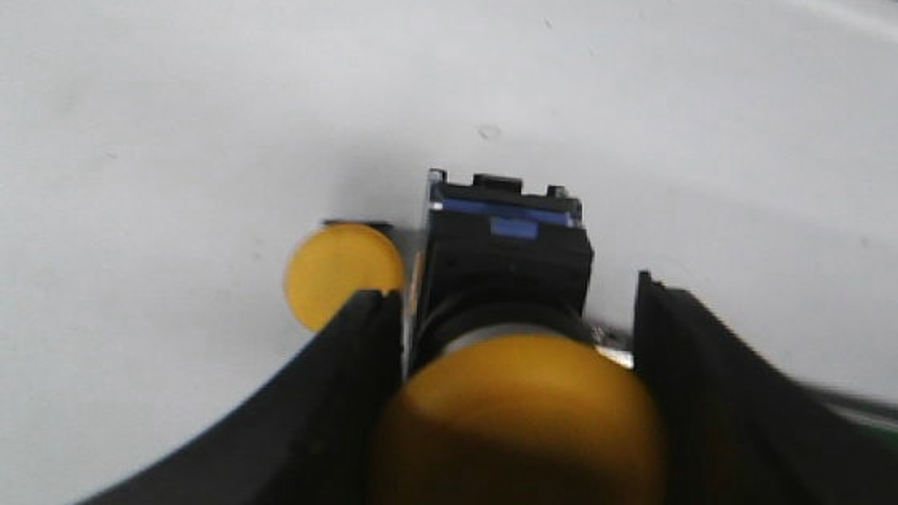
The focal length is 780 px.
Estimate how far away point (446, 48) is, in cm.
33.7
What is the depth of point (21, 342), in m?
0.305
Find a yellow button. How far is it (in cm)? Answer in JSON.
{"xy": [343, 260], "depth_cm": 25.3}
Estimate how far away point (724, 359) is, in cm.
9.6
